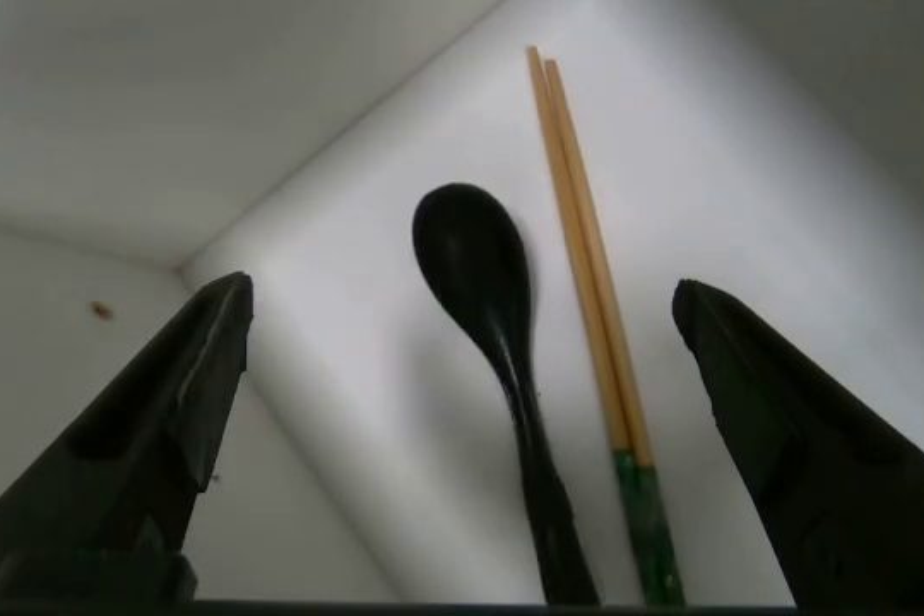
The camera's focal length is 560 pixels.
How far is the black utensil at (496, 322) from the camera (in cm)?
21.1
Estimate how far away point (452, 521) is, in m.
0.223
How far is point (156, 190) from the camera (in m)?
0.197
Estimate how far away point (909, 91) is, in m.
0.194
